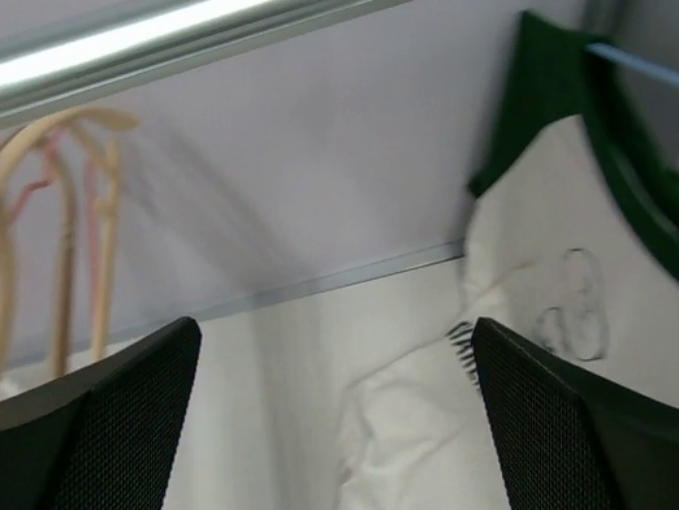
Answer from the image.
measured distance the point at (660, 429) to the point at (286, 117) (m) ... 0.41
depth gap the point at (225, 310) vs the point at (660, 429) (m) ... 0.59
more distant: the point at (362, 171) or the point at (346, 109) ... point at (362, 171)
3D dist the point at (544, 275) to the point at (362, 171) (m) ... 0.21
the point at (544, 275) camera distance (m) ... 0.50
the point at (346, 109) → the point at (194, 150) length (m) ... 0.14
